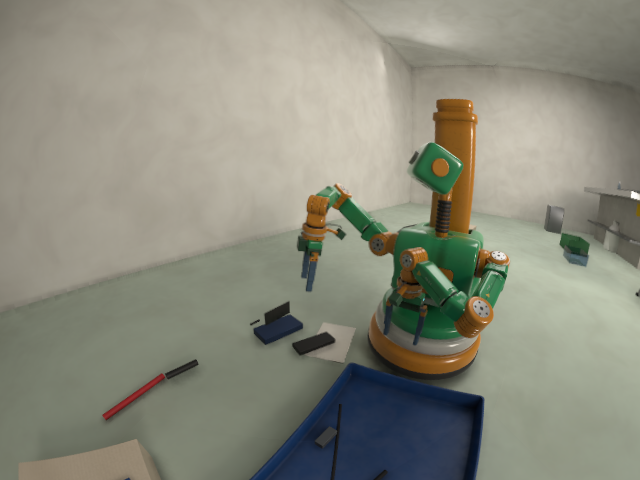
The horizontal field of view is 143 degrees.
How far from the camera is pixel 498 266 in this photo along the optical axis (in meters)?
0.545

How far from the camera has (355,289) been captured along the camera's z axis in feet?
4.403

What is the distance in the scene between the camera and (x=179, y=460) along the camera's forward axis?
1.251 ft

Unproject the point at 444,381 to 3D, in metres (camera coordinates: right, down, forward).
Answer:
(0.402, 0.456, 0.671)

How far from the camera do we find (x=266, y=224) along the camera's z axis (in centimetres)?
231.8

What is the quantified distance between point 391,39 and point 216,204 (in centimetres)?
413.4

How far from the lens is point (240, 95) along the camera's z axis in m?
1.794

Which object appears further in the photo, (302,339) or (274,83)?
(274,83)

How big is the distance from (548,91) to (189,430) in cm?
624.2

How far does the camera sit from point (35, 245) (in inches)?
32.33

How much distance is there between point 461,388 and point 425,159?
0.698m

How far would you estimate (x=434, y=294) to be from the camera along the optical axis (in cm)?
51.5

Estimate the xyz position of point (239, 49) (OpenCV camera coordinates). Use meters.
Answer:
(-0.670, -1.585, 1.645)

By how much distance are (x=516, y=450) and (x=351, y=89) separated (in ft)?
11.925

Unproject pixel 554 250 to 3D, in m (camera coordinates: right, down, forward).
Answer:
(2.626, 0.118, 2.014)

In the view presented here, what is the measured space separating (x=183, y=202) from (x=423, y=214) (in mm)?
3400

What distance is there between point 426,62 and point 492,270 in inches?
216.43

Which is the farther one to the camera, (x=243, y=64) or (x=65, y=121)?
(x=243, y=64)

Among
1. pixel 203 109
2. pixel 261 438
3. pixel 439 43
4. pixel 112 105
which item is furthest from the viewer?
pixel 439 43

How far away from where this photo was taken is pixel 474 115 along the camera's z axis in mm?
639

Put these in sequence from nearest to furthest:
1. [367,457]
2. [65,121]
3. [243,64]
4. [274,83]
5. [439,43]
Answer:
1. [367,457]
2. [65,121]
3. [243,64]
4. [274,83]
5. [439,43]

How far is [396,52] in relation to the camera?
3.877m

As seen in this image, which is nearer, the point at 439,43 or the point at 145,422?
the point at 145,422
